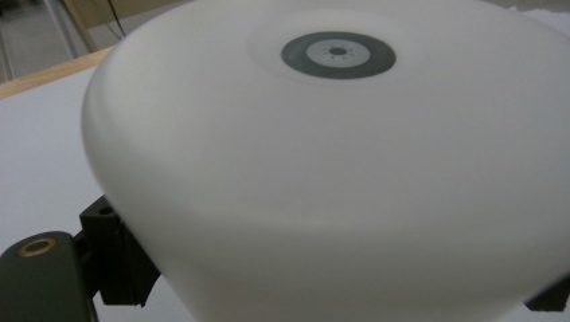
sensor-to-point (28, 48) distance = 200cm
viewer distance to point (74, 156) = 22cm
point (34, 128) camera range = 24cm
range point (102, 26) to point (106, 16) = 5cm
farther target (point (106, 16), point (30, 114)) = point (106, 16)
